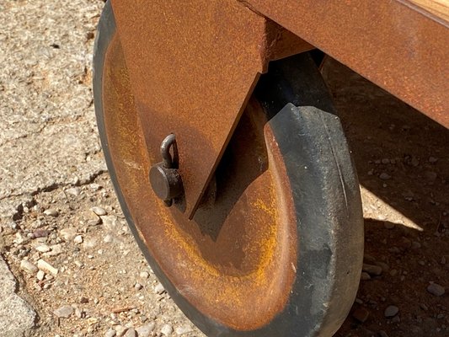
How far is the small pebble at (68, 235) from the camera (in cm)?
234.4
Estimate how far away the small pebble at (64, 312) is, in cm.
209.6
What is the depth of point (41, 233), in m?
2.320
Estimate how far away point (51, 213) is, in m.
2.387
